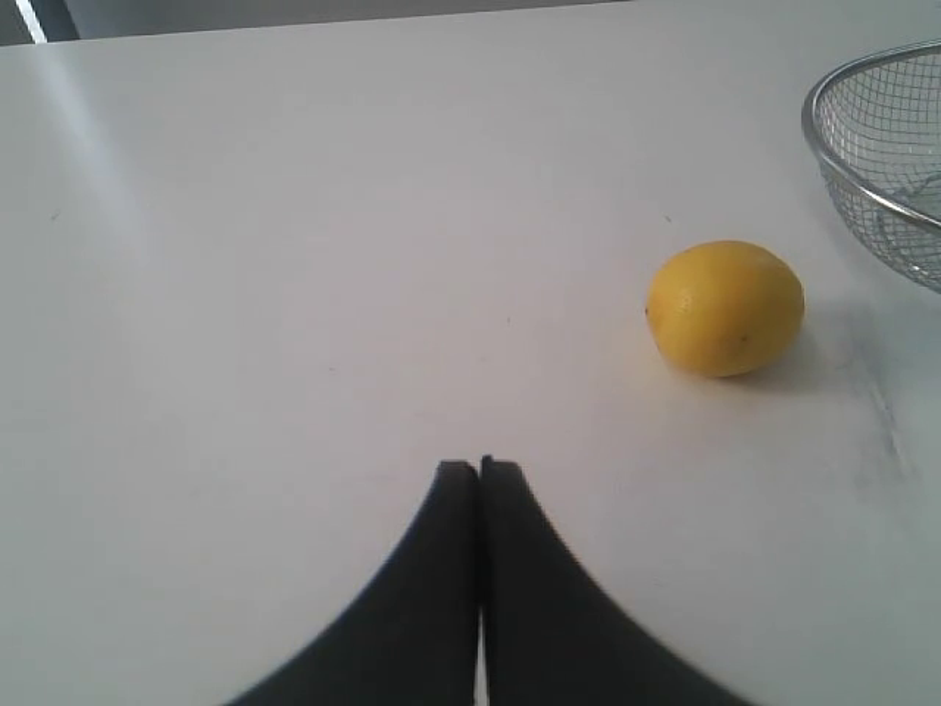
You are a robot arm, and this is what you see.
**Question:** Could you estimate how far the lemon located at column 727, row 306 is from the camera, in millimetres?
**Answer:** Close to 274 millimetres.

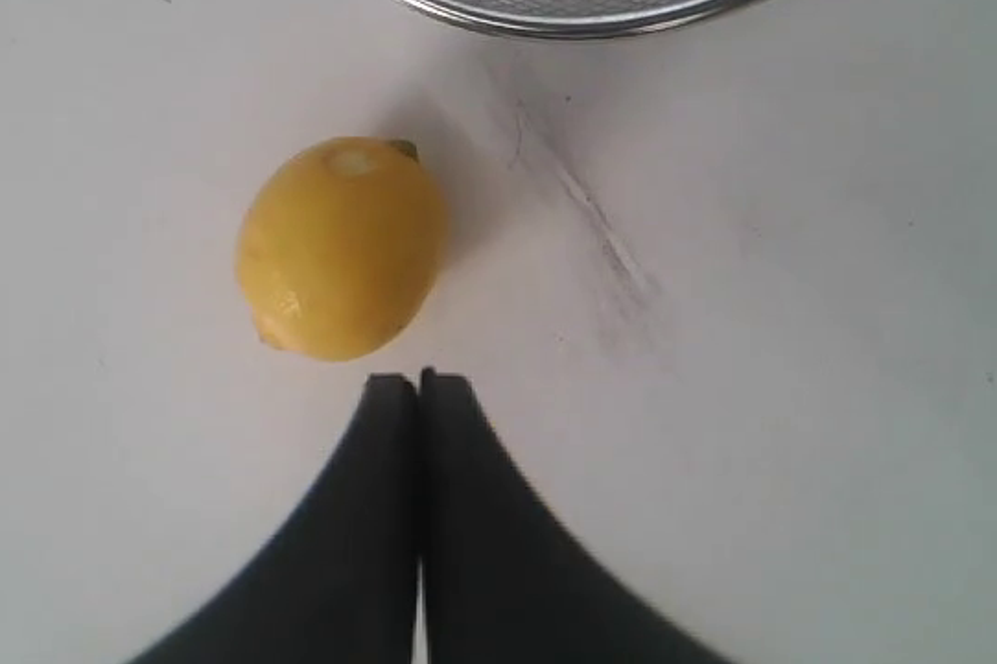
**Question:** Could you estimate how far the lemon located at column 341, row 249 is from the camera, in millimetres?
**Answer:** Close to 236 millimetres.

